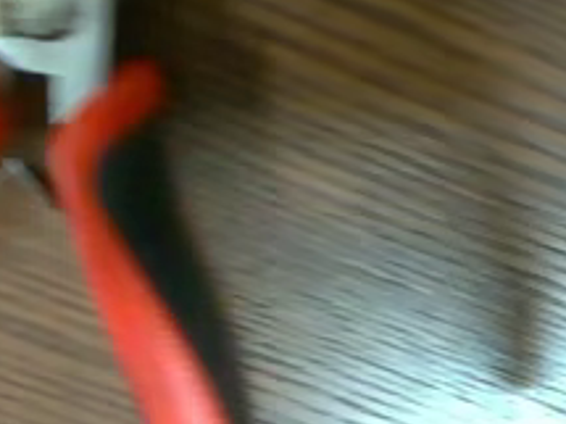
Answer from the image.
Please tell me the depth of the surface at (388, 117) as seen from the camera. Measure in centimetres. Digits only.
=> 9.5
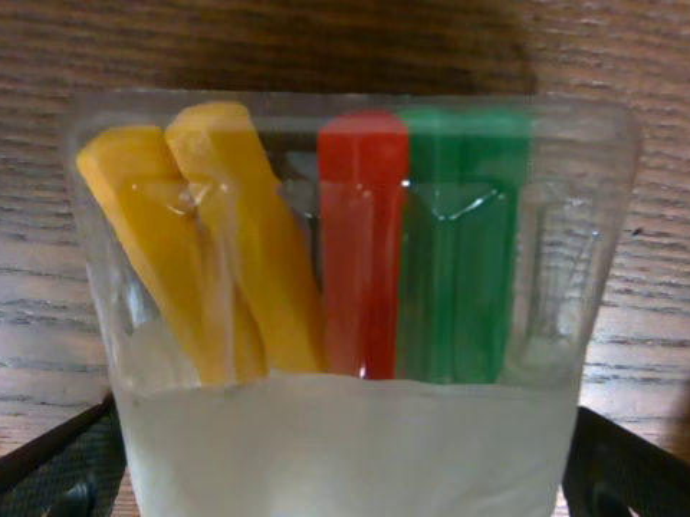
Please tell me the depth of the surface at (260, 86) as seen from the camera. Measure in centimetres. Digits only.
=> 7.2
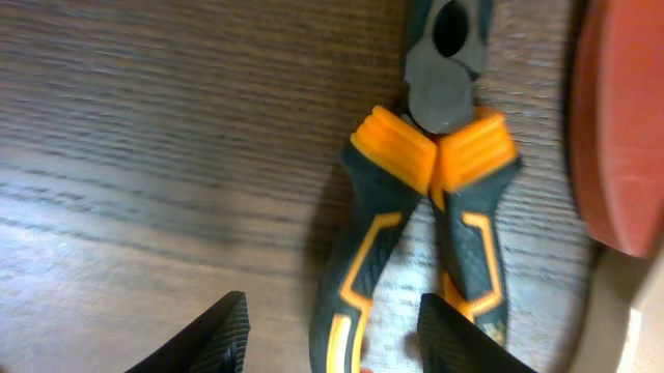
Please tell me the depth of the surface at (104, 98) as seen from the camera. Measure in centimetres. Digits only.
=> 9.4
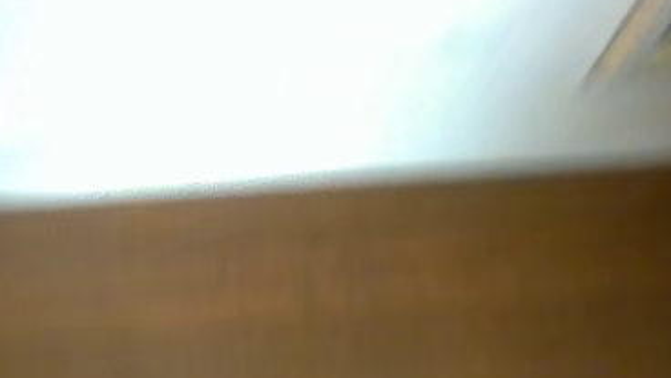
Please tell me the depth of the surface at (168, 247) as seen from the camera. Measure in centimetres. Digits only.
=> 57.3
